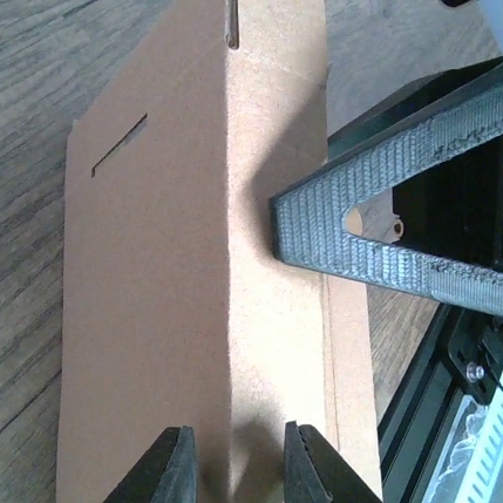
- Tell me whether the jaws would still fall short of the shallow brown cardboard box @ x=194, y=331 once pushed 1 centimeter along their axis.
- yes
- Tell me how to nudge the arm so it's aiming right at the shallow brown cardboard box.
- left 1.0 centimeters, then up 1.7 centimeters
